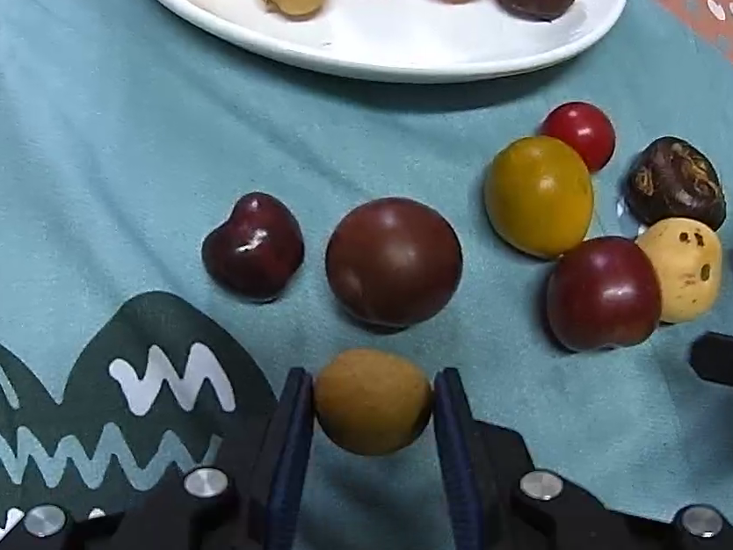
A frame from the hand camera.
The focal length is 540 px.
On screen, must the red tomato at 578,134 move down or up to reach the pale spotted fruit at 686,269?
down
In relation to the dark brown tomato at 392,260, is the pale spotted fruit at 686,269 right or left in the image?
right
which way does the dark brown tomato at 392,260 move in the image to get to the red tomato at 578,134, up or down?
up
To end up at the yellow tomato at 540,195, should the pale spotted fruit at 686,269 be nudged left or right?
left
